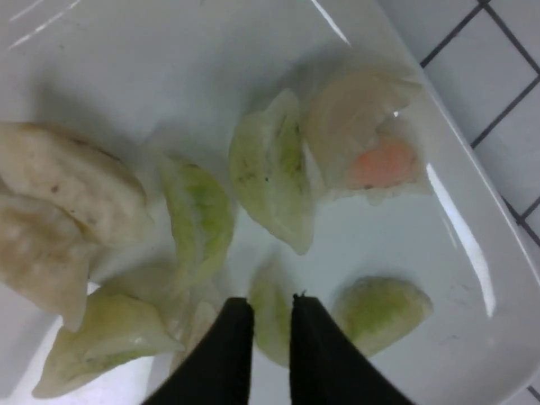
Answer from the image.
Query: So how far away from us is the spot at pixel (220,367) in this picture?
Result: about 8.3 cm
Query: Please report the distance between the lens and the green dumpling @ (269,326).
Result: about 19.8 cm
